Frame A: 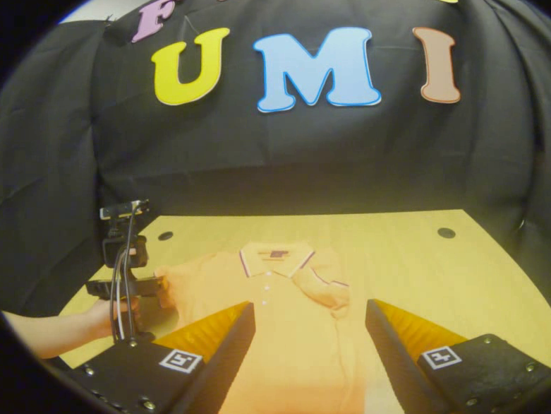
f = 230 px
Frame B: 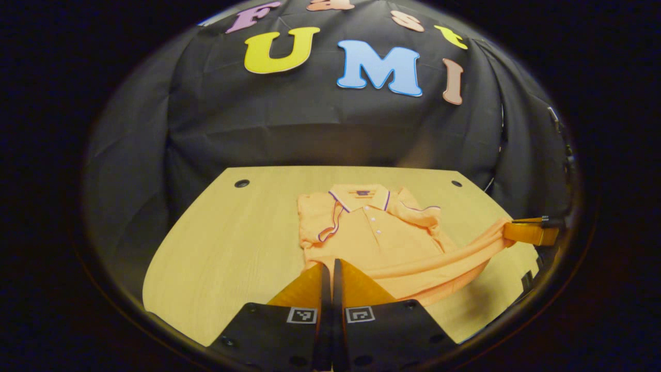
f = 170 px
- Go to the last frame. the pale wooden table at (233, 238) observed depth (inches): 12.0
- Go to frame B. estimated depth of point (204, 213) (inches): 14.6
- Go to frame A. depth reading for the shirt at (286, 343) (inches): 11.4
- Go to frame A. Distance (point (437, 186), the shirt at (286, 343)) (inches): 25.5
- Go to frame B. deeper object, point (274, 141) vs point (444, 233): point (274, 141)
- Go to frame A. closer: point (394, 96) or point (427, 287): point (427, 287)
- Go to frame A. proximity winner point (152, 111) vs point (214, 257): point (214, 257)
